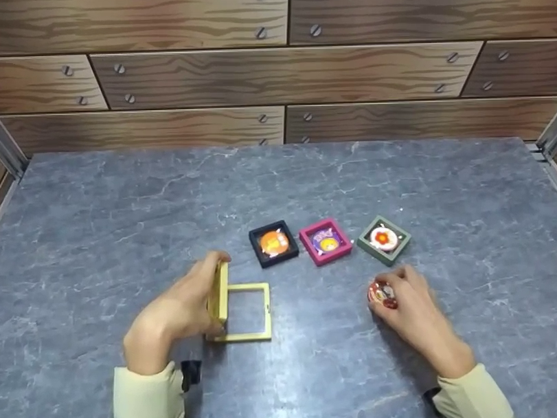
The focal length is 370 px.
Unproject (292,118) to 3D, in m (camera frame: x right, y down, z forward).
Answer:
(0.029, -0.191, 0.781)

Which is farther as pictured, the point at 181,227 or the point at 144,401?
the point at 181,227

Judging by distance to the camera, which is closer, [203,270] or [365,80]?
[203,270]

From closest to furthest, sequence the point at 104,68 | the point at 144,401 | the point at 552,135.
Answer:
1. the point at 144,401
2. the point at 104,68
3. the point at 552,135

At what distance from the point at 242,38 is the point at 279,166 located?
26.9cm

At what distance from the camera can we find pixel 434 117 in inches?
31.76

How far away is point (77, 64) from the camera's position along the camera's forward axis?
647 mm

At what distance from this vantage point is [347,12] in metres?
0.609

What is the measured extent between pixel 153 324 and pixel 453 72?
0.680m

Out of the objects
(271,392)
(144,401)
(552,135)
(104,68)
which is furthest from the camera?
(552,135)

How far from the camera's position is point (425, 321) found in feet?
1.647

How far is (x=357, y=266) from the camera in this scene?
0.659 meters

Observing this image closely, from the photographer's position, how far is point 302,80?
0.710 meters

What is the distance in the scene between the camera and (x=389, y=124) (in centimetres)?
80.9

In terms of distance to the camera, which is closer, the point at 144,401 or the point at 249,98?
the point at 144,401

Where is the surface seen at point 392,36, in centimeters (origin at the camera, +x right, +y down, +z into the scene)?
(19.9, -30.3, 65.0)

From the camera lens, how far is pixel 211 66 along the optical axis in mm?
671

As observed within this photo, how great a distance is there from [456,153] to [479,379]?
0.513 metres

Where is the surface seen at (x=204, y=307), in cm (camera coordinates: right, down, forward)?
(-9.5, 12.5, 47.7)

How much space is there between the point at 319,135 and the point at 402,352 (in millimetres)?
460

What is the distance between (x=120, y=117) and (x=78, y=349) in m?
0.447

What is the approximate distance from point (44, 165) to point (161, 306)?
55.2 centimetres

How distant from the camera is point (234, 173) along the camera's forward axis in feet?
2.557
